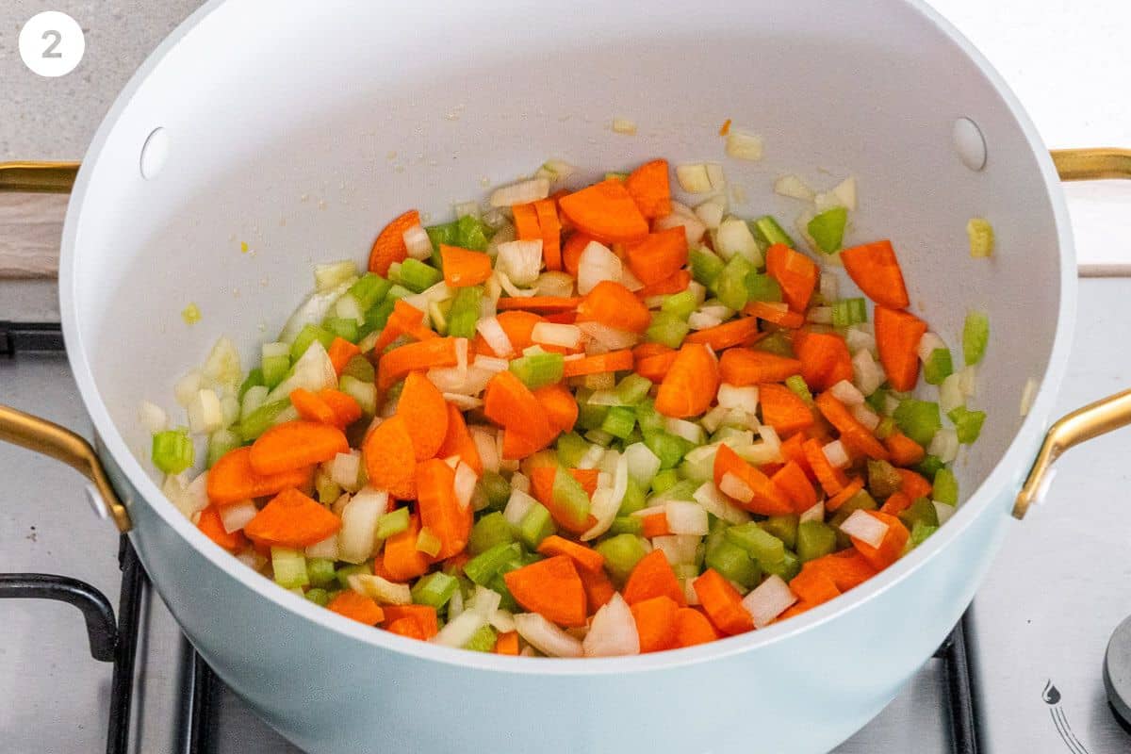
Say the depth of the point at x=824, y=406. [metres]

That's 0.519 metres.

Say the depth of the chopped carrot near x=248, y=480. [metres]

That's 0.496 metres.

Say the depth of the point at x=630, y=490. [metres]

That's 0.501 metres.

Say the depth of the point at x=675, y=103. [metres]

That's 0.534 metres.

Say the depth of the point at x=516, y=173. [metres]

That's 0.554 metres.

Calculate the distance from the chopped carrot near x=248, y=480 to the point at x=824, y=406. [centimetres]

Roughly 16.1 centimetres in a straight line.

